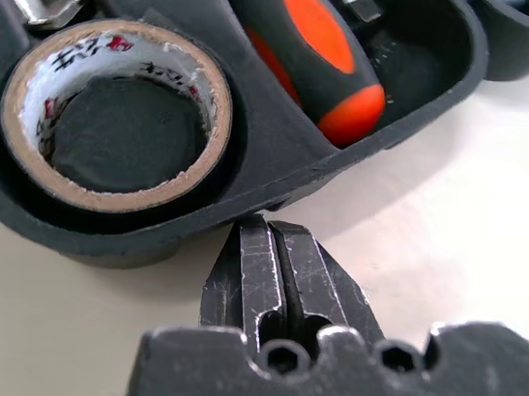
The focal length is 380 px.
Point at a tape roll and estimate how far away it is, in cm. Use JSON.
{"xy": [116, 48], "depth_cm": 10.5}
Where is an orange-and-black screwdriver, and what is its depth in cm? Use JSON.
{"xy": [299, 34], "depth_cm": 11.0}
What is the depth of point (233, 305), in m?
0.07
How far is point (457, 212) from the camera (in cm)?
12.8
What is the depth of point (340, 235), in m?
0.12
